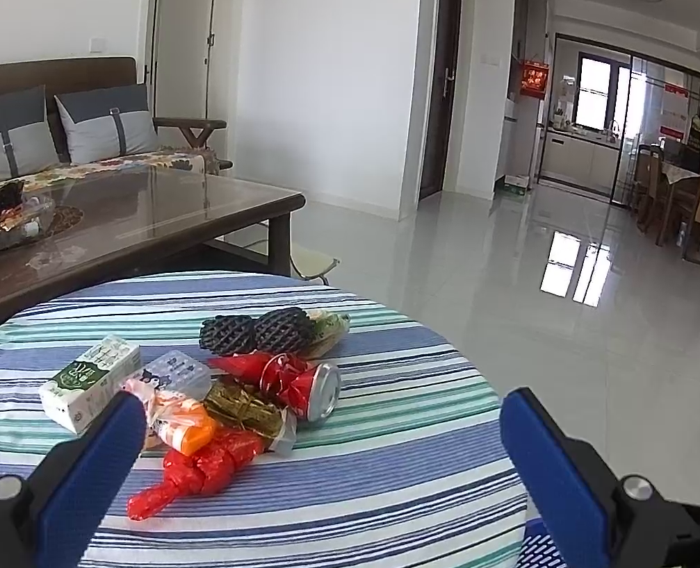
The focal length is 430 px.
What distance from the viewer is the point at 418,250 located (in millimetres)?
2294

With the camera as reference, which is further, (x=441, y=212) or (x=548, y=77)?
(x=548, y=77)

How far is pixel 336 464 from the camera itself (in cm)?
35.4

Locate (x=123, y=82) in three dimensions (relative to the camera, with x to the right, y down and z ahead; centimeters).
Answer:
(-132.8, -120.3, 208.0)

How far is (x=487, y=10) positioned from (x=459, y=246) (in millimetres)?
2417

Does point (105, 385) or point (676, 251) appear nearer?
point (105, 385)

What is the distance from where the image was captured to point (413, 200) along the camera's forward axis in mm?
2886

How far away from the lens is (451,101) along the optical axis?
3.552m

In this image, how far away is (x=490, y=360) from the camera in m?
1.377

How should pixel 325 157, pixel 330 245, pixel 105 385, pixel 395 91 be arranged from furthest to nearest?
pixel 325 157
pixel 395 91
pixel 330 245
pixel 105 385

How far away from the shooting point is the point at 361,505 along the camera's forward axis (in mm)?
314

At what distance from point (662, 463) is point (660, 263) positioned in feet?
8.030

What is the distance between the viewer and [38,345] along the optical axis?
43.9 centimetres

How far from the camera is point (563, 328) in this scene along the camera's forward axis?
1.635m

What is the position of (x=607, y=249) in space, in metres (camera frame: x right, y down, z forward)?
(1.961, -0.254, 2.816)

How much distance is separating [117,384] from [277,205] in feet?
2.362

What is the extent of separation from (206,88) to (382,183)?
1.663m

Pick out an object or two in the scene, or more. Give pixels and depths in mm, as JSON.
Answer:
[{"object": "tiled floor", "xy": [564, 319], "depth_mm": 1702}, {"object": "carton", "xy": [90, 382], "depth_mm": 348}]
